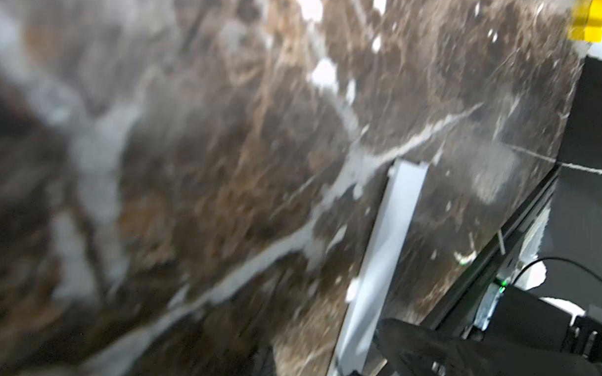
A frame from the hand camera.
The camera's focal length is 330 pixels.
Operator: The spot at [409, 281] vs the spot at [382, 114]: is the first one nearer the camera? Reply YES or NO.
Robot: NO
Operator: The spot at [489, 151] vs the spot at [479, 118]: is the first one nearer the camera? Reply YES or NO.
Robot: NO
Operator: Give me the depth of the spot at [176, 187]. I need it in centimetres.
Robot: about 6.7 centimeters
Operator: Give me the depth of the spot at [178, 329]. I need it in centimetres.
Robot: about 7.9 centimeters
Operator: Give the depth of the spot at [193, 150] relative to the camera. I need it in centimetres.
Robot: about 6.7 centimeters
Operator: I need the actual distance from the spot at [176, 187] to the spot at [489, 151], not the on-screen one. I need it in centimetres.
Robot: about 18.9 centimeters
